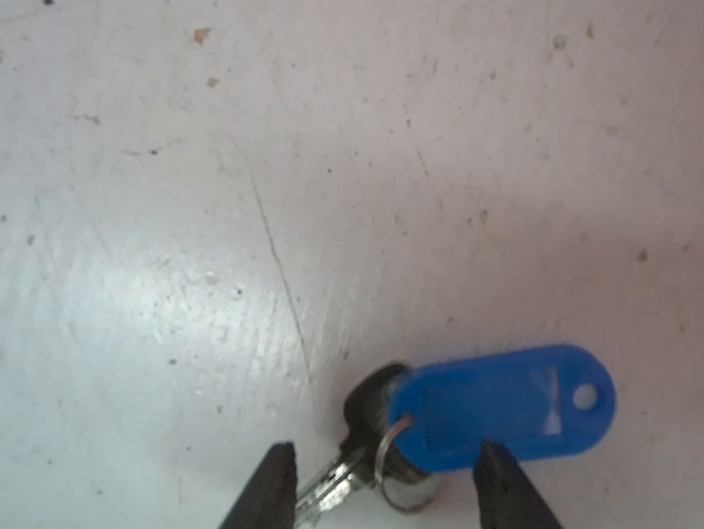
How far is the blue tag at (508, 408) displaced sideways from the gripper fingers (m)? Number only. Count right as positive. 0.028
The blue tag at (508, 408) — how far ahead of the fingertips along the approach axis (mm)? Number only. 10
